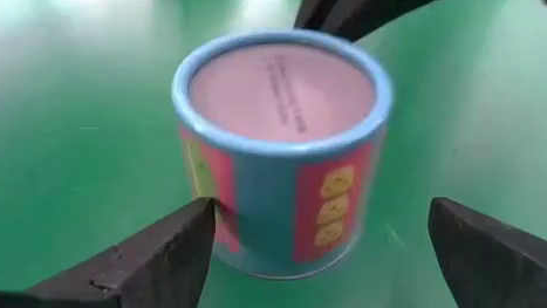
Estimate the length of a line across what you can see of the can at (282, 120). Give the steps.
Real span ≈ 8.1 cm
Endpoints: (282, 31), (282, 278)
Span in pixels = 278 - 31 = 247 px
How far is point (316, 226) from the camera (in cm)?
10.7
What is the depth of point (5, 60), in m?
0.217
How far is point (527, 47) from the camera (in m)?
0.255
